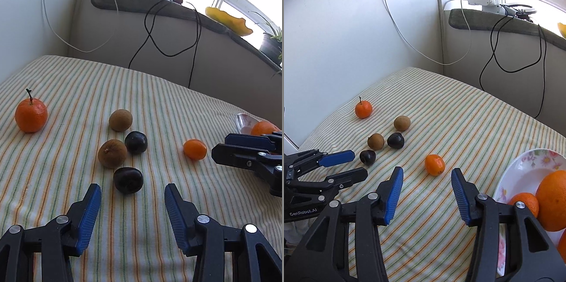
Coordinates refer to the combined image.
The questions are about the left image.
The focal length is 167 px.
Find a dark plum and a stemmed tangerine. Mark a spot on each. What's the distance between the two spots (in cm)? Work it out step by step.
Dark plum: pixel (128, 180), depth ≈ 12.7 cm
Stemmed tangerine: pixel (31, 115), depth ≈ 13.9 cm
Offset across the image ≈ 11.1 cm
Depth offset = 13.9 - 12.7 = 1.2 cm
Straight-line distance = sqrt(offset across the image^2 + depth offset^2) = sqrt(11.1^2 + 1.2^2) = 11.2 cm
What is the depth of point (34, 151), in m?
0.139
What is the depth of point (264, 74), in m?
0.450
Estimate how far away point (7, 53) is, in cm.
17.9
